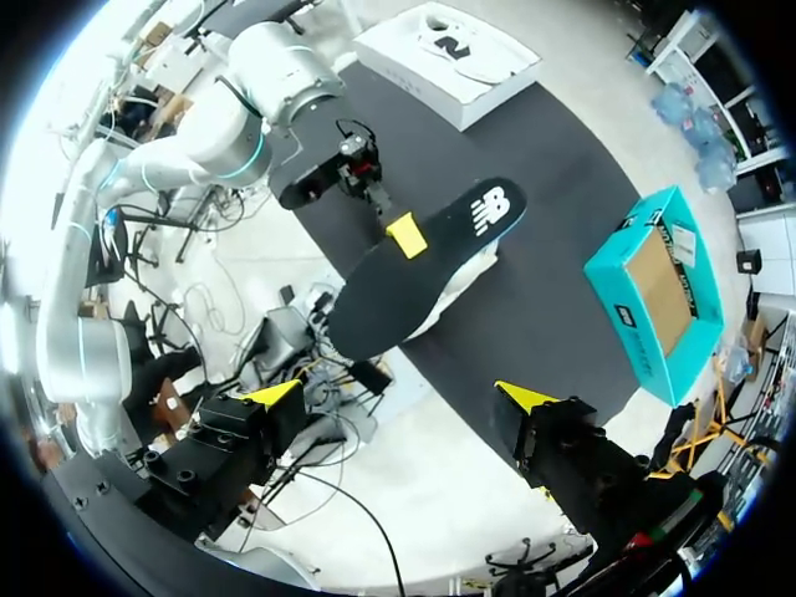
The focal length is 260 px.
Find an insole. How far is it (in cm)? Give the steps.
Position in the image: (417, 266)
Endpoints: (385, 229), (445, 285)
Apparent size = √((445 - 385)² + (285 - 229)²) = 82 px
Real size ≈ 7.8 cm
Distance = focal length × real size / apparent size = 260 × 7.8 / 82 = 24.7 cm
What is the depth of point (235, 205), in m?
1.443
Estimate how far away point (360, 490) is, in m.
1.461
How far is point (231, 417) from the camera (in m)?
0.062
